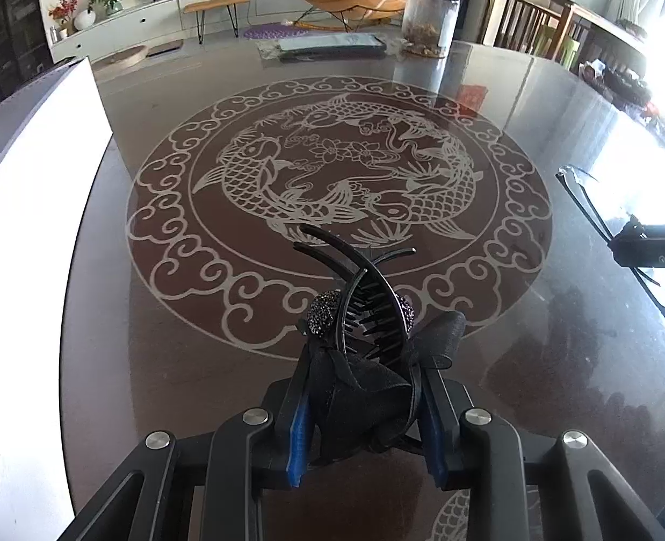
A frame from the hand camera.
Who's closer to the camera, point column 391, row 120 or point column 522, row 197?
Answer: point column 522, row 197
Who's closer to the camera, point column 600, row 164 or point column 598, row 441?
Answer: point column 598, row 441
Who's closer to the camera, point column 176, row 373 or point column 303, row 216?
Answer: point column 176, row 373
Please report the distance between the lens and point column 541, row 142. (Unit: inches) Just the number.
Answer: 12
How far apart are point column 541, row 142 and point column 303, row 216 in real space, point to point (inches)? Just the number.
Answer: 11
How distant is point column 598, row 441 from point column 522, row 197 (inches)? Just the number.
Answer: 8
